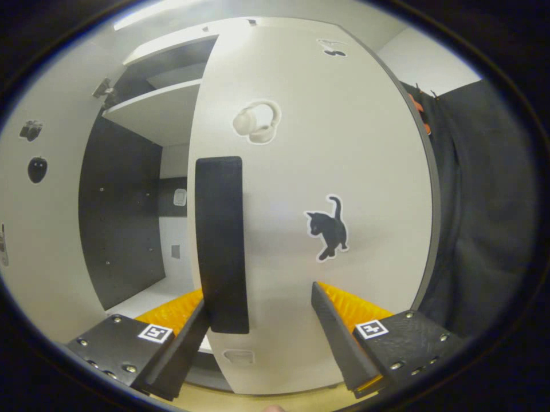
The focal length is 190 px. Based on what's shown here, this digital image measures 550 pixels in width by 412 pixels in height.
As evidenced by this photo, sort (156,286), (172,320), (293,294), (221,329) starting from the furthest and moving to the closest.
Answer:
1. (156,286)
2. (293,294)
3. (221,329)
4. (172,320)

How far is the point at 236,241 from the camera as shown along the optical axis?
0.359 ft

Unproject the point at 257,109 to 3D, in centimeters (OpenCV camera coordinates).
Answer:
(-1.5, -10.3, 14.9)

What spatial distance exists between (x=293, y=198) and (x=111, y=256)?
0.356 metres

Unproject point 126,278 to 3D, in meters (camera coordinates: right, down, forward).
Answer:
(-0.313, 0.177, 0.263)

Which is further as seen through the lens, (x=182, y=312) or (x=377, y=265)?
(x=377, y=265)

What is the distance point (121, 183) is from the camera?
0.280 meters

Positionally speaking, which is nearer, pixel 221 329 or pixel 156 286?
pixel 221 329

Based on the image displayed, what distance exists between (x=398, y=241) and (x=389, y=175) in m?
0.075

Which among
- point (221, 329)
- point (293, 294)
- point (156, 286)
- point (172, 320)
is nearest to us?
point (172, 320)

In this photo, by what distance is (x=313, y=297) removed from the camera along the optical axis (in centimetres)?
14.0

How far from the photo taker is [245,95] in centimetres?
15.0

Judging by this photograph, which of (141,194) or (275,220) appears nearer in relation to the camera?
(275,220)

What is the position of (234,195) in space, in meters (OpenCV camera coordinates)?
(-0.025, -0.007, 0.110)

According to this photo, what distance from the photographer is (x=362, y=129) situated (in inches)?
6.06

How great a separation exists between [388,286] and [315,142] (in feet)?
0.597

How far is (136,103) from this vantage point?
0.196m

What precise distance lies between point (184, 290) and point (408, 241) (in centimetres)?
48.1

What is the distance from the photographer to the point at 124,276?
0.845 ft

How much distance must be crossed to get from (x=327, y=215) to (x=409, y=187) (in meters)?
0.106

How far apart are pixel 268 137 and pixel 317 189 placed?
2.58 inches

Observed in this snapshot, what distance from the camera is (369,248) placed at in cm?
15.0

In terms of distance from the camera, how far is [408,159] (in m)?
0.157
